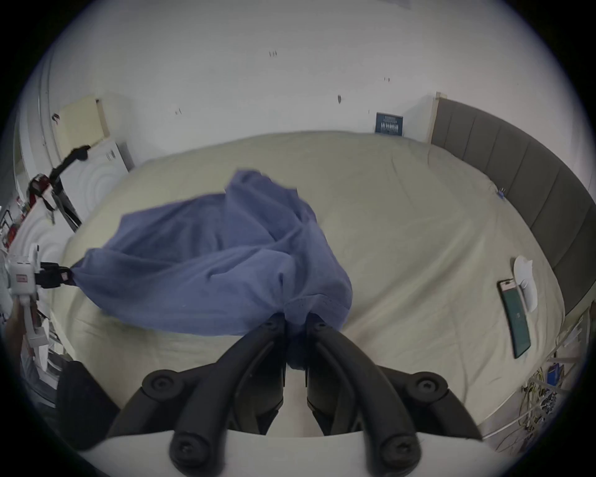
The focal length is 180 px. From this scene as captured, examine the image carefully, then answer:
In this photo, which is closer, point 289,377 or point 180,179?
point 289,377

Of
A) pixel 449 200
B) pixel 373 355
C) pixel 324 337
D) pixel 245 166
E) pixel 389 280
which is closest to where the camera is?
pixel 324 337

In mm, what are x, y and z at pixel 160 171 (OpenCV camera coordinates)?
(-678, -333, 652)

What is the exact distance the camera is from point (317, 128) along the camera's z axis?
2.879 ft

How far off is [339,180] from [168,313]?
17.11 inches

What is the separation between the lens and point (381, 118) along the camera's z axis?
31.36 inches

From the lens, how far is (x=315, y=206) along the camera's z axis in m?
0.346

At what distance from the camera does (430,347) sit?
15.6 cm

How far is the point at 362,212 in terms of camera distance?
1.074ft

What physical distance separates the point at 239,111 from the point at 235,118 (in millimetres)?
50

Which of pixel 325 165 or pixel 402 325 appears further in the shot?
pixel 325 165

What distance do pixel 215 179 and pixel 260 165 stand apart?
145mm

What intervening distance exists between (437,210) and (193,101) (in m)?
1.278

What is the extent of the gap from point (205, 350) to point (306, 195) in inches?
13.37

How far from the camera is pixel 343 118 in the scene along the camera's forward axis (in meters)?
0.826

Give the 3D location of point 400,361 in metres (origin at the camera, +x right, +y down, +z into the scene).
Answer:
(0.124, 0.147, 0.155)

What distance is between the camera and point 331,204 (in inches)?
13.69

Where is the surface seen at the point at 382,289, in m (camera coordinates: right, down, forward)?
(0.117, 0.071, 0.221)

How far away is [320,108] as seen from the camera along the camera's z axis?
79.7 centimetres

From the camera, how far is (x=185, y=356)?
0.546ft

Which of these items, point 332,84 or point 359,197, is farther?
point 332,84

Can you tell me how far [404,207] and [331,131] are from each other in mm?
683

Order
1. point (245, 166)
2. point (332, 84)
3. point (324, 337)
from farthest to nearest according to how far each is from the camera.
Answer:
point (332, 84), point (245, 166), point (324, 337)
